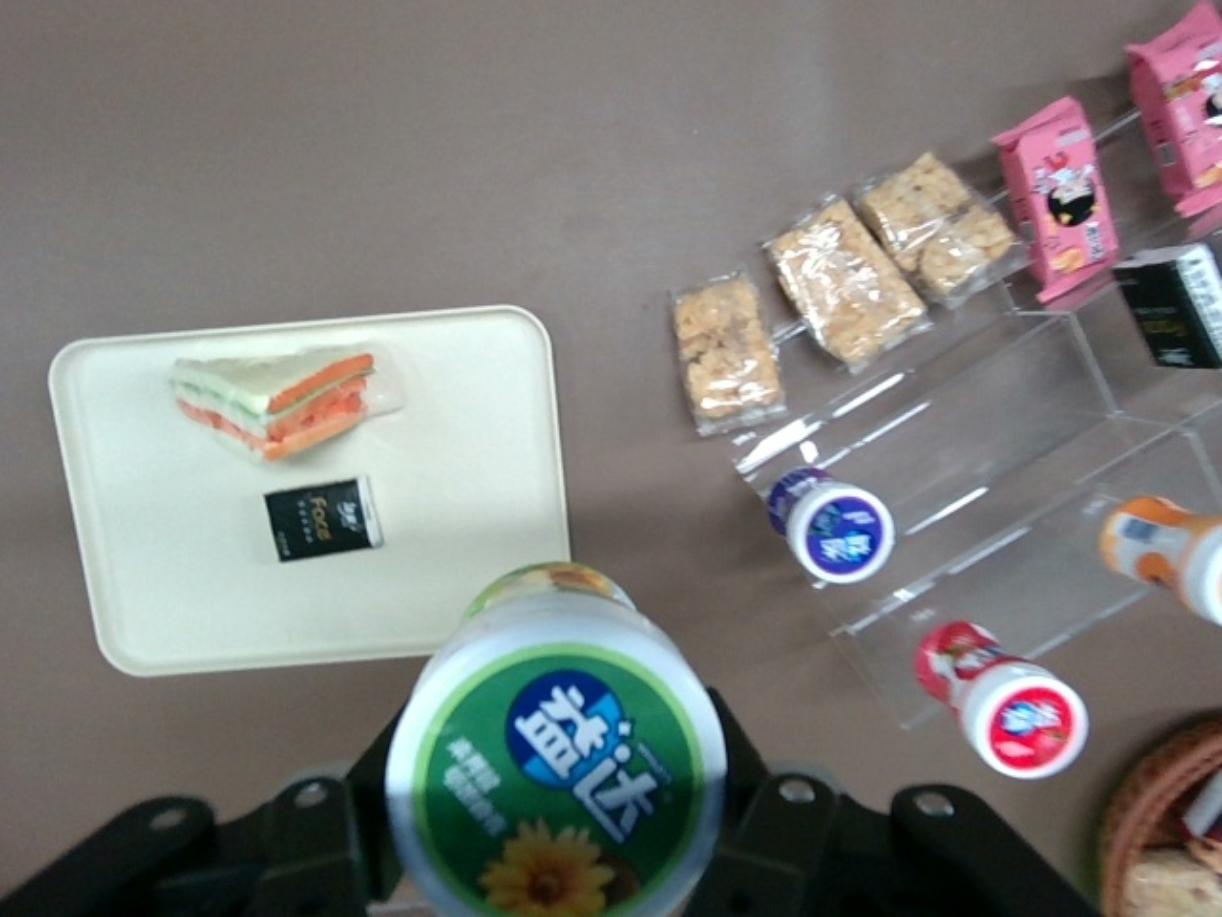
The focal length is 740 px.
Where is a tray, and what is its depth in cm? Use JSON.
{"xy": [193, 593], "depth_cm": 57.8}
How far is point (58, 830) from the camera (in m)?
0.607
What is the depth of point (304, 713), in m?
0.596
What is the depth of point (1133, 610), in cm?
59.4
